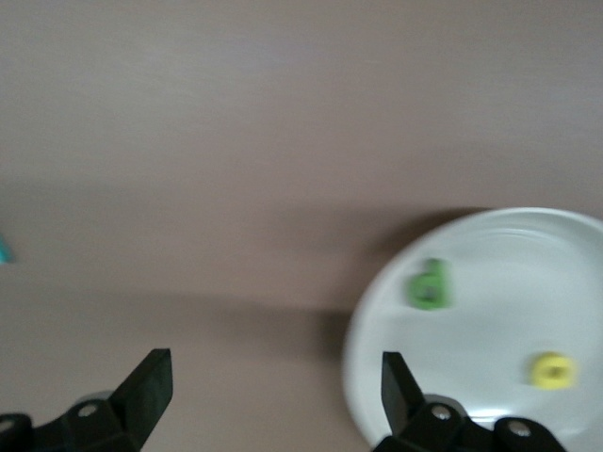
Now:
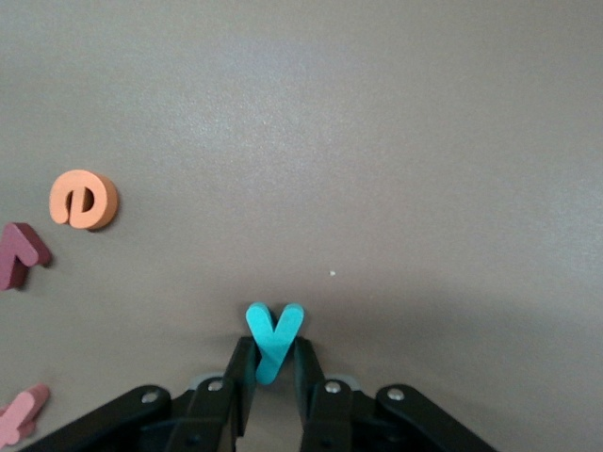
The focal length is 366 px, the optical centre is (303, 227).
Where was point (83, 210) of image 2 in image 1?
out of view
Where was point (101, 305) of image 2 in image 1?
out of view
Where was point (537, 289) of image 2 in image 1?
[130, 167]
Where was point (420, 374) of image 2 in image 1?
[79, 237]
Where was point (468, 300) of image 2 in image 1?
[91, 185]
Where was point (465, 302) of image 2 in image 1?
[90, 186]
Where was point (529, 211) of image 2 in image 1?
[108, 117]
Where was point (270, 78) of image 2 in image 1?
out of view
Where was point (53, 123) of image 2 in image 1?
out of view
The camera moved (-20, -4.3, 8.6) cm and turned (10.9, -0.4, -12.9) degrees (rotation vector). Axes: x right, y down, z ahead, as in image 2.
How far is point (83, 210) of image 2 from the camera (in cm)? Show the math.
Same point in image 1: out of view, so can't triangulate
Depth ≈ 15.2 cm
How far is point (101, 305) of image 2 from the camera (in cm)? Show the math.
Same point in image 1: out of view, so can't triangulate
Depth ≈ 16.0 cm
